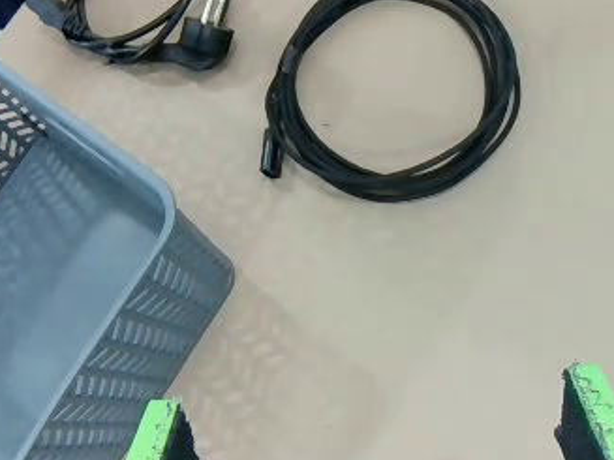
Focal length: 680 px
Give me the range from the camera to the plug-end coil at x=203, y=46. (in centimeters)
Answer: 45.3 cm
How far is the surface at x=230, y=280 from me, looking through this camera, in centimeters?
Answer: 42.0 cm
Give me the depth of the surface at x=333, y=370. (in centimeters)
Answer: 40.4 cm
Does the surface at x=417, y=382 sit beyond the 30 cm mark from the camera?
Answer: Yes
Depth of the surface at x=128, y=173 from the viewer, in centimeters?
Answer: 33.6 cm
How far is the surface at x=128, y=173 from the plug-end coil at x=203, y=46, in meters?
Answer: 0.154 m
